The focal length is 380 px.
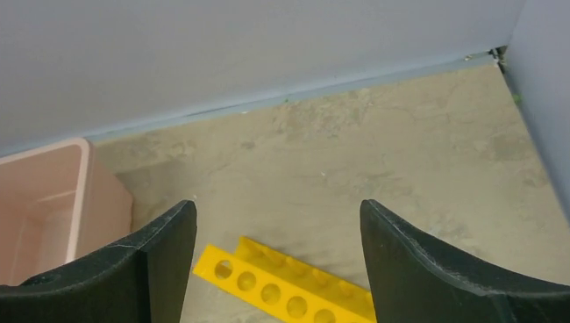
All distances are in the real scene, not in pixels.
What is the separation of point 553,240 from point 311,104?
0.380 meters

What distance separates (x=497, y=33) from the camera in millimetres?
579

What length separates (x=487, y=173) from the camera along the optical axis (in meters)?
0.508

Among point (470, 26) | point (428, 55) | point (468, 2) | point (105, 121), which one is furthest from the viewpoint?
point (105, 121)

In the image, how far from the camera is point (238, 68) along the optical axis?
60.6 centimetres

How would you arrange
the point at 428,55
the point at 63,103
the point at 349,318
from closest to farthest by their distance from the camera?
the point at 349,318 < the point at 428,55 < the point at 63,103

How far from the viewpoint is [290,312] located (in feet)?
1.304

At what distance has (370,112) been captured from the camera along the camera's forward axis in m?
0.597

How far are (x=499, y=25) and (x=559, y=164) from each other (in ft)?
0.731

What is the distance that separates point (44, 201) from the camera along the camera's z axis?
24.35 inches

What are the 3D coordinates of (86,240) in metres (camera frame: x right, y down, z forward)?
(-0.245, 0.098, 0.462)

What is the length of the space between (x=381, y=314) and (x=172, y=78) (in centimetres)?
56.8

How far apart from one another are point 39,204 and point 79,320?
67.3cm

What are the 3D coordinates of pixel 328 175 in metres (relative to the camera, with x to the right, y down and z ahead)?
(0.064, 0.021, 0.562)

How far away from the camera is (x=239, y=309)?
499mm

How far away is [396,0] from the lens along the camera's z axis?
0.515 m

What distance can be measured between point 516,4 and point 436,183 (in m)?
0.274

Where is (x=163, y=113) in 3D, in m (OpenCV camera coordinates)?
(-0.220, -0.086, 0.688)

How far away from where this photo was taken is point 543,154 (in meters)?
0.508

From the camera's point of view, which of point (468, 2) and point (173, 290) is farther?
point (468, 2)

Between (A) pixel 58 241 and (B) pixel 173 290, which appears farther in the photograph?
(A) pixel 58 241

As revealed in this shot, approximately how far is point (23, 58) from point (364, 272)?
1.893ft
